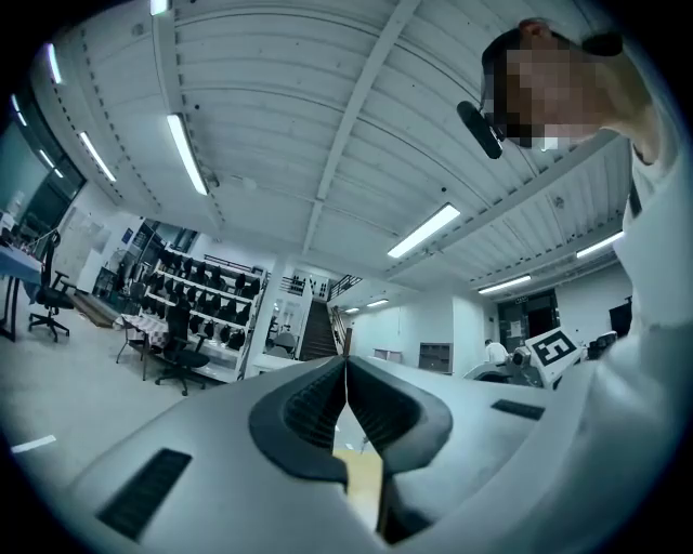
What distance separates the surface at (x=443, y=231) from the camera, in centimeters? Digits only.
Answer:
232.4
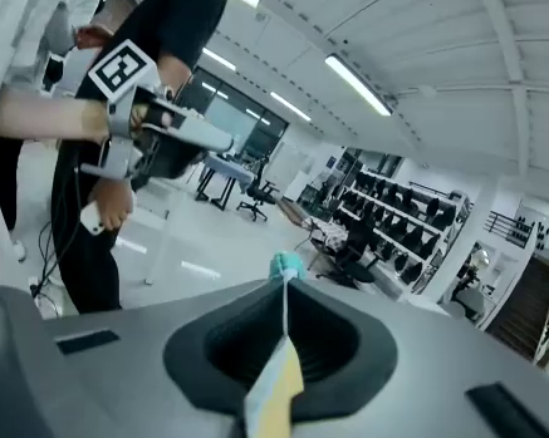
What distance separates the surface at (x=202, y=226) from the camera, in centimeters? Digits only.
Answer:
237.7
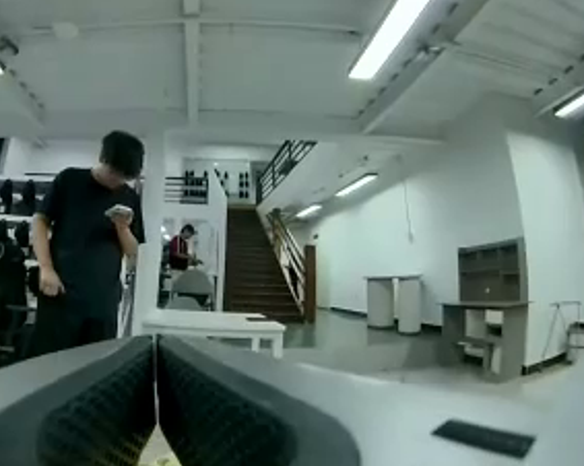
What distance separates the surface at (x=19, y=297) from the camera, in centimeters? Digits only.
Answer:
192.8
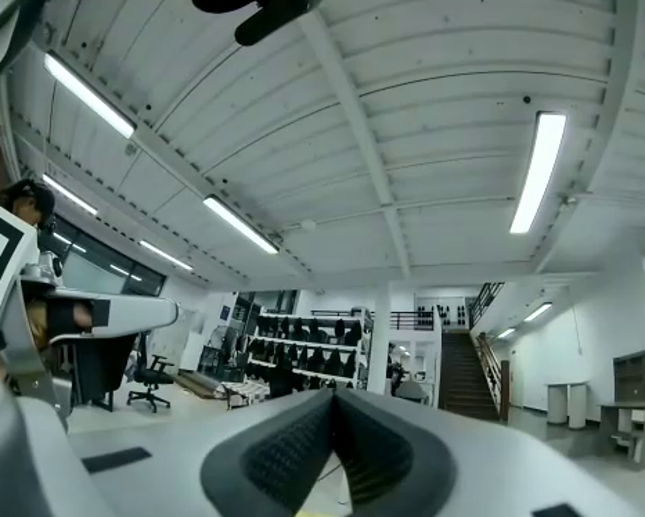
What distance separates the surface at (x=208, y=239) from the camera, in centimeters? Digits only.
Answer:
367.6
